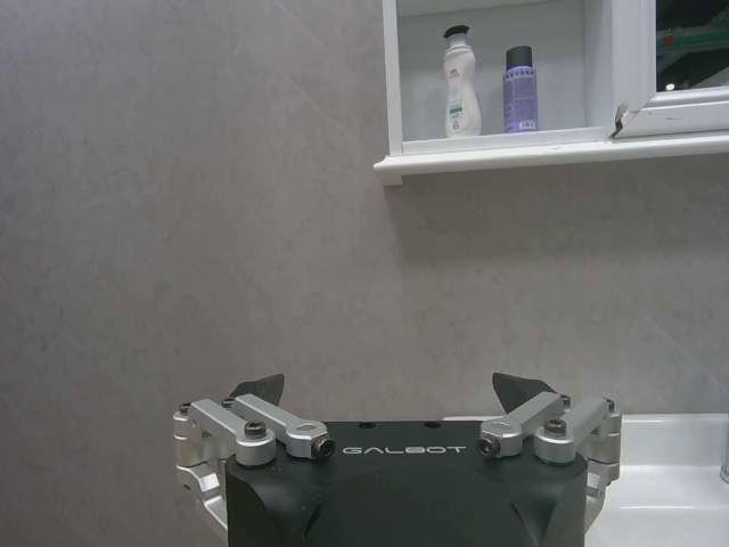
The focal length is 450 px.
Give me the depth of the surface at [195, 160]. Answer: 72.1 cm.
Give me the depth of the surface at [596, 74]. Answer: 59.1 cm.
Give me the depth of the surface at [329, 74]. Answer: 68.3 cm.
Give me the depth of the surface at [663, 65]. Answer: 53.7 cm.
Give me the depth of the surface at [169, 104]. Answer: 71.9 cm.
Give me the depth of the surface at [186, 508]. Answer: 77.8 cm.
